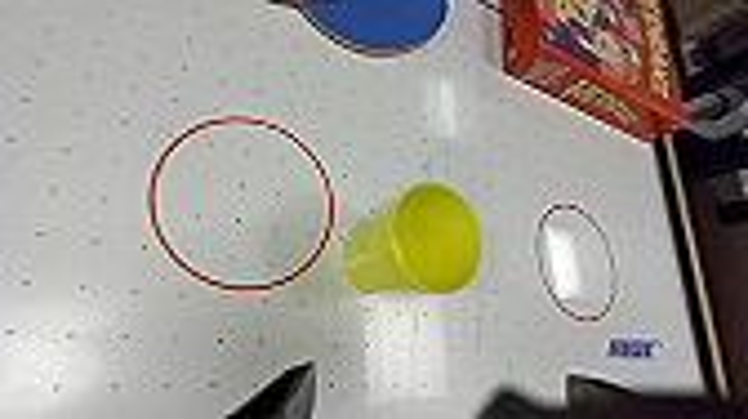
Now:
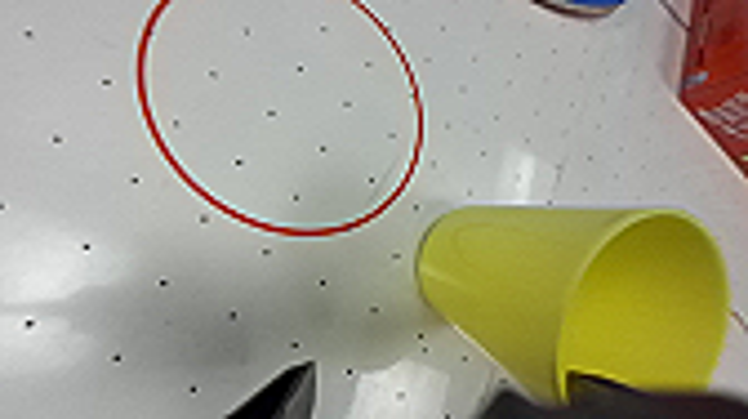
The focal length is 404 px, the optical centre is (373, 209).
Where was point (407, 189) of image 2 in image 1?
[334, 229]
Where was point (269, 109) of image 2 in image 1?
[235, 219]
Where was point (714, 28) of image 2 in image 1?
[516, 6]
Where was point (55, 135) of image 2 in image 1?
[134, 289]
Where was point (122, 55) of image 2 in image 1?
[145, 228]
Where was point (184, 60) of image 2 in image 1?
[178, 213]
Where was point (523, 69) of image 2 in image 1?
[383, 109]
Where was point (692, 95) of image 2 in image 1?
[512, 67]
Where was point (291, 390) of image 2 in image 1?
on the gripper
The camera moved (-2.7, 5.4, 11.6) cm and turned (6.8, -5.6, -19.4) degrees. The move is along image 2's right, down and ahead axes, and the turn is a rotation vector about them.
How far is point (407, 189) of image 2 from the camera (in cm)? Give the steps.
In image 1: (334, 229)
Lens distortion: small
With the camera's turn undone = (334, 229) rotated by (-6.8, 5.6, 19.4) degrees = (360, 269)
Disparity in y = 269 - 189 = 80 px
Pixels from centre = 269 - 209 = 60 px
Depth = (focal length × move down - pixels from centre × move ahead) / disparity = (404 × 5.4 - 60 × 11.6) / 80 = (2181.6 - 696) / 80 = 1485.6 / 80 = 18.6 cm
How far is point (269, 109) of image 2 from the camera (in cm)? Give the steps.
In image 1: (235, 219)
Lens distortion: small
With the camera's turn undone = (235, 219) rotated by (-6.8, 5.6, 19.4) degrees = (273, 227)
Disparity in y = 227 - 109 = 118 px
Pixels from centre = 227 - 209 = 18 px
Depth = (focal length × move down - pixels from centre × move ahead) / disparity = (404 × 5.4 - 18 × 11.6) / 118 = (2181.6 - 208.8) / 118 = 1972.8 / 118 = 16.7 cm
